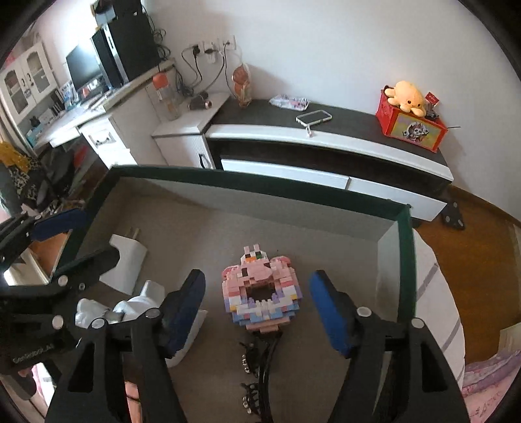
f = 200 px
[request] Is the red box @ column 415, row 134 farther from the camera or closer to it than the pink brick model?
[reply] farther
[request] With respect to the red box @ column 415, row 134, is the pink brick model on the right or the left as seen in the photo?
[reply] left
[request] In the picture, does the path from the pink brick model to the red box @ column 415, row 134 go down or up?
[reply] up
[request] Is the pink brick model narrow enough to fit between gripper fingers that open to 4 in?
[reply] Yes
